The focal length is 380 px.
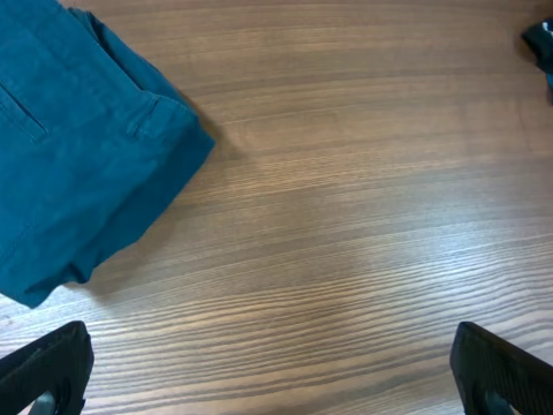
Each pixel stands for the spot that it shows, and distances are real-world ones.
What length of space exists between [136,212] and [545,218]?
22.41 inches

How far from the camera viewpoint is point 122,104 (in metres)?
0.345

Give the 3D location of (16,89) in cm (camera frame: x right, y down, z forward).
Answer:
(-23.0, -10.5, 32.7)

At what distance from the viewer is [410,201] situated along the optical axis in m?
0.519

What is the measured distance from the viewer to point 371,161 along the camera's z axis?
0.523 metres

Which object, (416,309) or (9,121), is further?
(416,309)

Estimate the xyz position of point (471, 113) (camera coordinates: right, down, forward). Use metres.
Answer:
(0.300, -0.144, 0.573)

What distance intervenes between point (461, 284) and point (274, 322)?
0.260m

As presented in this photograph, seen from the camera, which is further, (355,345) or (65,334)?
(355,345)

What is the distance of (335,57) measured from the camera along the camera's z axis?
0.553m

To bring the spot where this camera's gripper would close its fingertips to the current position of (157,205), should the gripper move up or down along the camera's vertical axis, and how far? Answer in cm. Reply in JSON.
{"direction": "up", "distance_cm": 3.6}

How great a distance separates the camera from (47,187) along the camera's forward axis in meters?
0.304

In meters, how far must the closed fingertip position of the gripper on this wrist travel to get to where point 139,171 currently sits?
0.280

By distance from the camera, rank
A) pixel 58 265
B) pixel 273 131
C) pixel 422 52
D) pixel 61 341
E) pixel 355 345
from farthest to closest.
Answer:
pixel 422 52 → pixel 273 131 → pixel 355 345 → pixel 58 265 → pixel 61 341

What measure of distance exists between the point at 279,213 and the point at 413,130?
0.239 meters

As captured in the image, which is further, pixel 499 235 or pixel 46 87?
pixel 499 235

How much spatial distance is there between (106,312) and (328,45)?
0.470 m

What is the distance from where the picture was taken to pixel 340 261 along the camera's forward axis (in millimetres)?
481

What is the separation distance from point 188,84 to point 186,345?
33.2 centimetres

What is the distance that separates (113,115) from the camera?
339mm

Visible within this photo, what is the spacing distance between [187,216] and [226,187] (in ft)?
0.201

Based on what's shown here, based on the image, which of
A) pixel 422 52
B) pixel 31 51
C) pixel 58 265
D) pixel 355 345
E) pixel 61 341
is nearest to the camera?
pixel 61 341

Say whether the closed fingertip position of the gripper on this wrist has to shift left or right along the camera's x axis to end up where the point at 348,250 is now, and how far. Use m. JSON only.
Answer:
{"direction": "right", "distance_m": 0.095}

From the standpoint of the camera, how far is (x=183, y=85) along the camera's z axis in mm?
501

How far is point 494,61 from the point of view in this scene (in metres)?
0.606

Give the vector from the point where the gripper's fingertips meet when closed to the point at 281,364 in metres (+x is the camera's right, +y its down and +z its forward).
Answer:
(0.008, 0.152, 0.344)

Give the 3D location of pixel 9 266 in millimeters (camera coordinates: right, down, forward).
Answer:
(-211, 47, 292)
